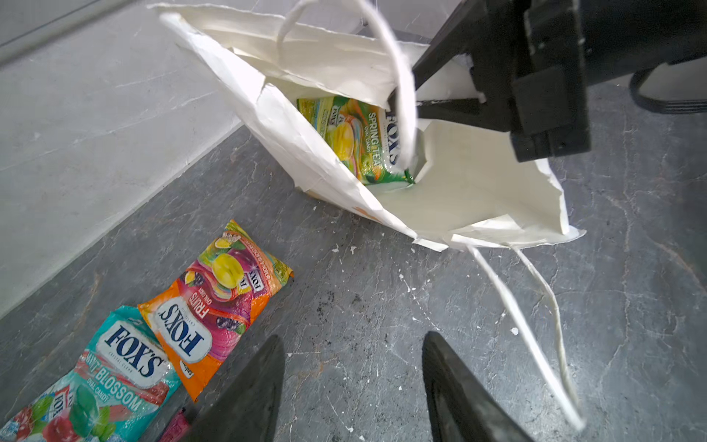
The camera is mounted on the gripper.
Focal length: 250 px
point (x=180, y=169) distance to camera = 461 millimeters
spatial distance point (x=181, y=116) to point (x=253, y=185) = 183 millimeters
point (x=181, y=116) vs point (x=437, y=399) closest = Point (x=437, y=399)
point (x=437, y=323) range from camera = 285 millimeters
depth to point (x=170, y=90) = 414 millimeters
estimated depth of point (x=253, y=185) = 423 millimeters
